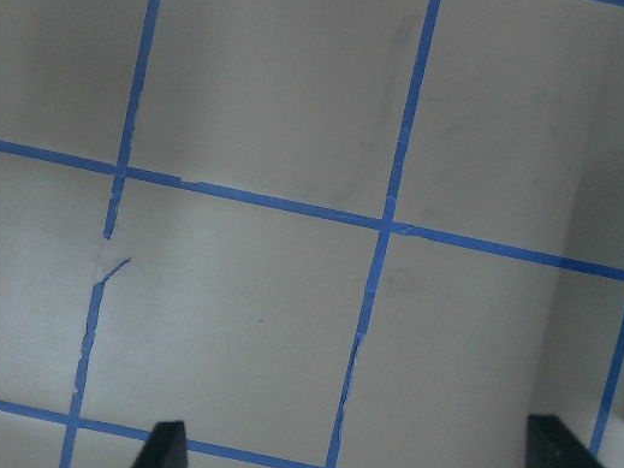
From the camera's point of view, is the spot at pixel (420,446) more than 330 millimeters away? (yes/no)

yes

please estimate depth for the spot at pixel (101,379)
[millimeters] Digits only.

525

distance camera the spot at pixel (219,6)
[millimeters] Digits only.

495

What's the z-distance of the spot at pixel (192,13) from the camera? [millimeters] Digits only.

495

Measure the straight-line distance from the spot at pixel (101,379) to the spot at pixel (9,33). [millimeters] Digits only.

327

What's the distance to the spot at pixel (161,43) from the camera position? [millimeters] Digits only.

498

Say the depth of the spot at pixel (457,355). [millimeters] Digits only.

522

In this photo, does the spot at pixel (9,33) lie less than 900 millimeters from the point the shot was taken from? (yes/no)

yes

